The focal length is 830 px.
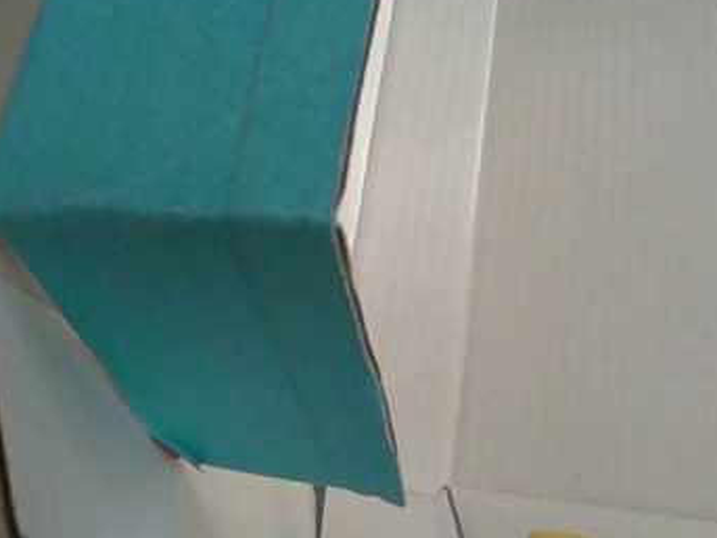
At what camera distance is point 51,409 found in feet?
0.191

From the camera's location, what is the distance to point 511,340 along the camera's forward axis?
194mm

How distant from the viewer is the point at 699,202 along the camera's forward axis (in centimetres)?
21.4

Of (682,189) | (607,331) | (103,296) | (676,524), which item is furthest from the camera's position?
(682,189)

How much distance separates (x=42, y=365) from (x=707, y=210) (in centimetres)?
19.2

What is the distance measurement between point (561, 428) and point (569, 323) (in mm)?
27

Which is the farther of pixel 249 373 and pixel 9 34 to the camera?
pixel 9 34

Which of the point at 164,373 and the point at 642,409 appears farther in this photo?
the point at 642,409

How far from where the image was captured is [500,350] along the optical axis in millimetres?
193

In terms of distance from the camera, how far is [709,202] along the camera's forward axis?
0.214m

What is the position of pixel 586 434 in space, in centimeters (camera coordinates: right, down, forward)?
(5.0, 3.6, 18.1)

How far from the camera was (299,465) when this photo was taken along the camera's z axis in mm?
78

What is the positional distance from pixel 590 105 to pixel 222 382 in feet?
0.628

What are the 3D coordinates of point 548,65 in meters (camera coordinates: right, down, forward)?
(0.056, -0.059, 0.242)

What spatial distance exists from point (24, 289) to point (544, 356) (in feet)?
0.493

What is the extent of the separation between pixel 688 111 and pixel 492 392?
105 mm

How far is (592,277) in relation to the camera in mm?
203

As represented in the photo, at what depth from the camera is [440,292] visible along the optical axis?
0.662 feet

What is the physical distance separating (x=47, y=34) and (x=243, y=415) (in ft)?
0.112

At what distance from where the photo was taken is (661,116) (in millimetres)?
230

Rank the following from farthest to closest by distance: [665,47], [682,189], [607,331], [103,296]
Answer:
[665,47] > [682,189] > [607,331] > [103,296]

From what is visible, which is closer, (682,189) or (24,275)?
(24,275)

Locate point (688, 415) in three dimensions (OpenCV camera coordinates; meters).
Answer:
(0.073, 0.032, 0.182)
